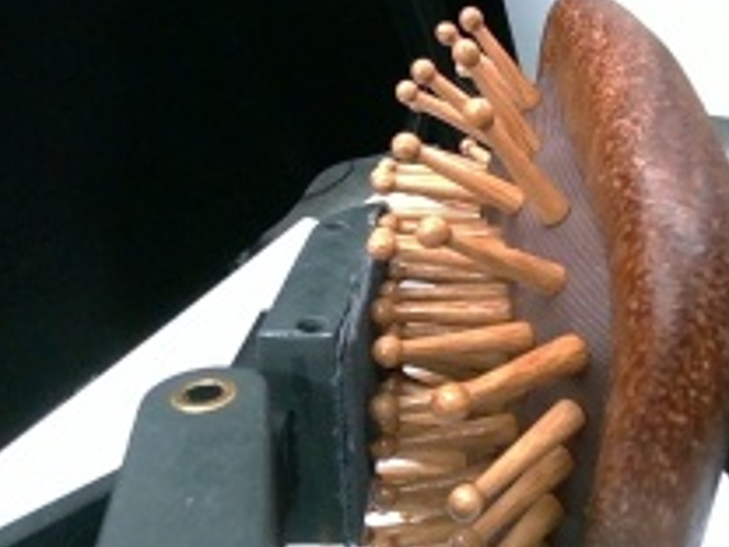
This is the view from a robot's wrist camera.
Operator: The spot at x=215, y=341 to the hairbrush @ x=643, y=306, how far? I need it in inches.
Robot: 18.4 inches.
Operator: The spot at x=275, y=254 to the spot at x=162, y=8, how far? I need it in inches.
Robot: 35.2 inches.
Operator: The spot at x=657, y=531 to the spot at x=103, y=320, how far? I need it in inches.
Robot: 55.9 inches.
